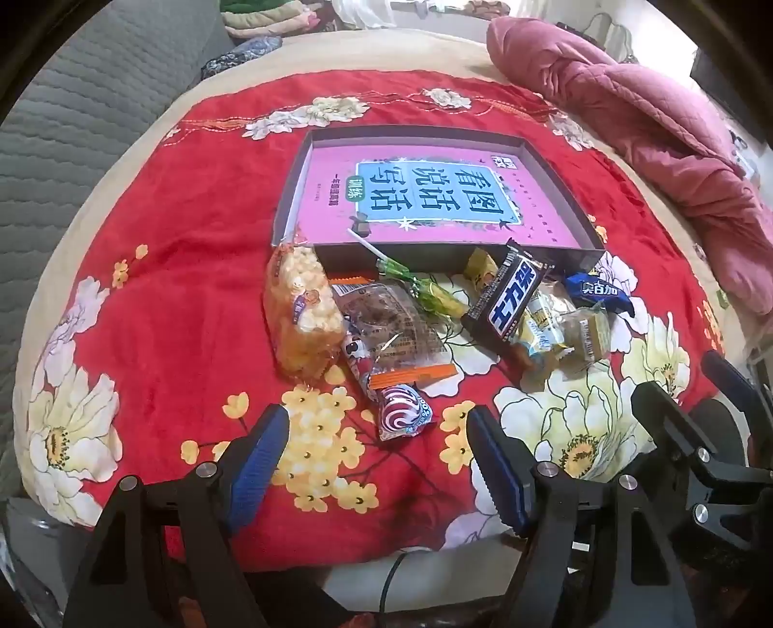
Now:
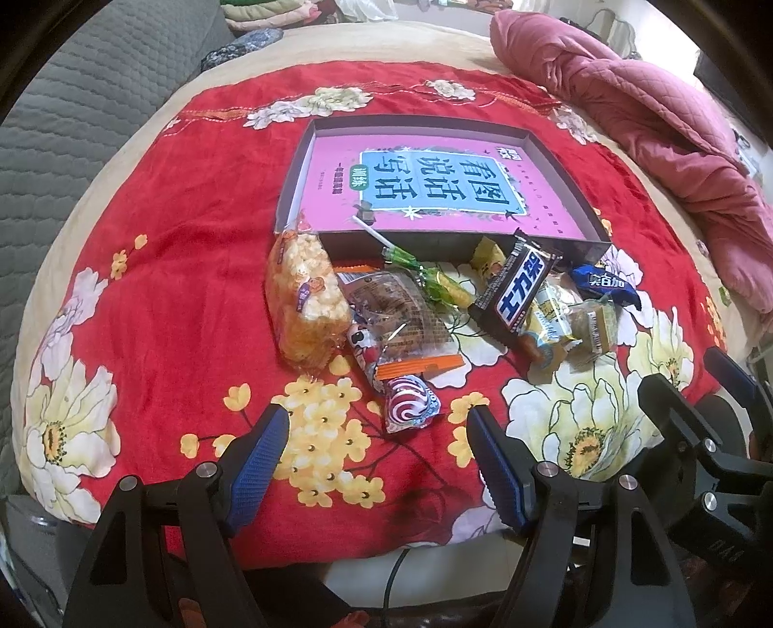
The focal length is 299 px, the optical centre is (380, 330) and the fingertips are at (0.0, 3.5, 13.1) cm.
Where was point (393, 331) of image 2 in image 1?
[386, 342]
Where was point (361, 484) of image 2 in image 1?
[355, 490]
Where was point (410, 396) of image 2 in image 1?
[403, 405]
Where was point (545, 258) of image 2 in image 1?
[537, 268]
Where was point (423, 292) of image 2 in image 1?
[416, 304]
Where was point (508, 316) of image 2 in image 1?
[500, 325]
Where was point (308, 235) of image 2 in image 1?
[304, 248]
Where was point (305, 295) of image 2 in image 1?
[300, 308]
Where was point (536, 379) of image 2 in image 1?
[528, 387]
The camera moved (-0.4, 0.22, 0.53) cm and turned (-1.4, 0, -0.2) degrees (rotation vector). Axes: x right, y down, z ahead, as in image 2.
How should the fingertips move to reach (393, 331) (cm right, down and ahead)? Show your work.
Same point in image 1: (386, 342)
Lens distortion: small
With the camera's turn undone = (386, 342) rotated by (1.4, 0, 0.2) degrees = (386, 335)
Disparity in x = 386 − 393 = -7 px, too small to triangulate
Depth ≈ 17.3 cm
Right of the camera = (x − centre x) × depth / focal length = (393 − 380) × 17.3 / 299 = 0.8 cm
Down from the camera = (y − centre y) × depth / focal length = (331 − 330) × 17.3 / 299 = 0.1 cm
From the fingertips = (right, down, depth) − fingertips = (0.8, 0.1, 17.3) − (0.0, 3.5, 13.1) = (0.8, -3.4, 4.2) cm
Between the fingers? no
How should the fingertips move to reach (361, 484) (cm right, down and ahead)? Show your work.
Same point in image 1: (355, 490)
Lens distortion: too large to triangulate
Depth ≈ 14.7 cm
Right of the camera ≈ -1.1 cm
Down from the camera ≈ 8.4 cm
From the fingertips = (right, down, depth) − fingertips = (-1.1, 8.4, 14.7) − (0.0, 3.5, 13.1) = (-1.1, 4.9, 1.6) cm
Between the fingers? no
